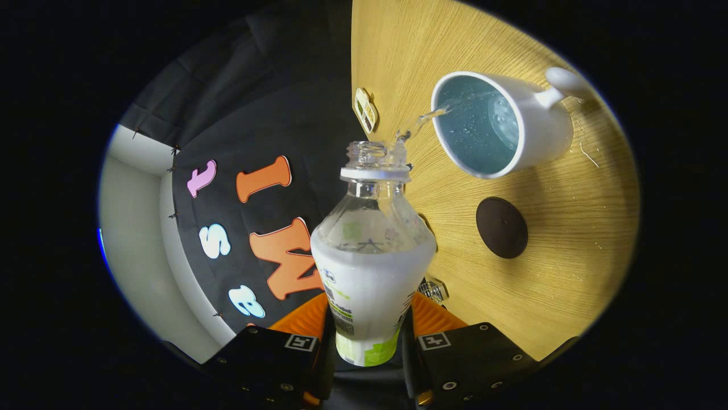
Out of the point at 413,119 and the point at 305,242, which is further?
the point at 305,242

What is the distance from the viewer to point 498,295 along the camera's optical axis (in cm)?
29.3

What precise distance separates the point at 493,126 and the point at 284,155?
2.700 feet

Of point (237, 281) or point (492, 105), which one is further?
point (237, 281)

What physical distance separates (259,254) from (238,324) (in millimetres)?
654

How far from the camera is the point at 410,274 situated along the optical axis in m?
0.076

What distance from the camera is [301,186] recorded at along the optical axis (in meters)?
0.749

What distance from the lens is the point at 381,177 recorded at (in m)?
0.079

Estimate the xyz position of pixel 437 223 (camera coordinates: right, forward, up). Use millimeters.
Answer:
(181, 472, -33)

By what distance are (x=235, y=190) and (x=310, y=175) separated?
42.0cm

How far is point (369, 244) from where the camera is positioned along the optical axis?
75mm

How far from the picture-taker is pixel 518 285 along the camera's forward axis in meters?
0.231

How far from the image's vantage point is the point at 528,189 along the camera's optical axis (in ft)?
0.601

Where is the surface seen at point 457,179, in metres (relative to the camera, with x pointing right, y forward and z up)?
(0.174, 0.331, 0.074)

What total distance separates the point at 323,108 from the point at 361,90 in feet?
1.120

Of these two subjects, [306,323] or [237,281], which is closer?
[306,323]

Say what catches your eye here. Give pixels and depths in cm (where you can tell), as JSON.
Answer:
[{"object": "round dark-brown coaster", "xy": [501, 227], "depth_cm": 25.6}, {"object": "white label", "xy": [369, 273], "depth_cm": 7.1}, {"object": "white ceramic cup", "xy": [540, 134]}]

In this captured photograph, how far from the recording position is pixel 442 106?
0.162m
